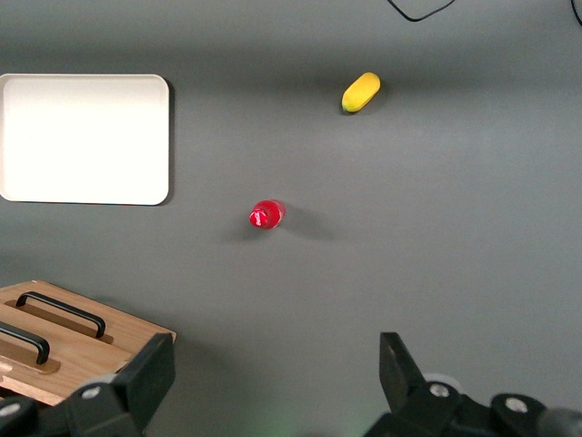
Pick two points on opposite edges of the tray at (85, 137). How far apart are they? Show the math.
Actual size ≈ 26.8 cm
Edges: (84, 74), (84, 202)
Apparent size = 202 - 74 = 128 px
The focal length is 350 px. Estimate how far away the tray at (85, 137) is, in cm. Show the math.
Distance from the camera = focal length × actual size / apparent size = 350 × 26.8 / 128 = 73.3 cm
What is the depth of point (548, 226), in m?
0.697
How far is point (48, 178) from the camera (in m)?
0.748
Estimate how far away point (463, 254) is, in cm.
71.0
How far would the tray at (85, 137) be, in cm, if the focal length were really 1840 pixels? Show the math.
Distance from the camera = focal length × actual size / apparent size = 1840 × 26.8 / 128 = 385.2 cm
